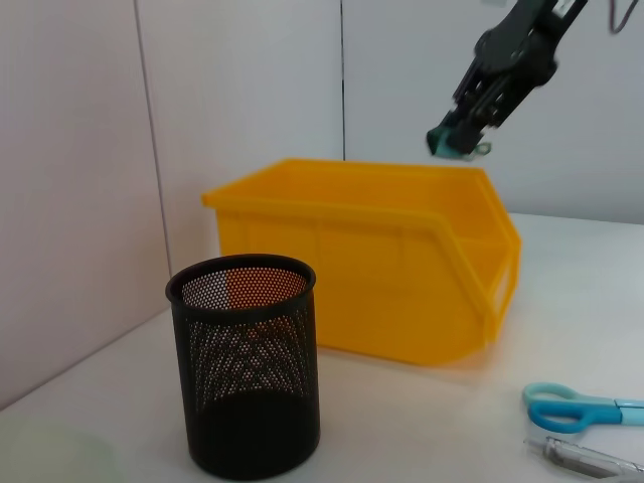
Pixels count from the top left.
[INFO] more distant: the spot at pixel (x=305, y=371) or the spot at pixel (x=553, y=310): The spot at pixel (x=553, y=310).
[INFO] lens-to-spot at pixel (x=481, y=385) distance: 41.6 centimetres.
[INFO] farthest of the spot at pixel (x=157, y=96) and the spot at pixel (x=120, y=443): The spot at pixel (x=157, y=96).
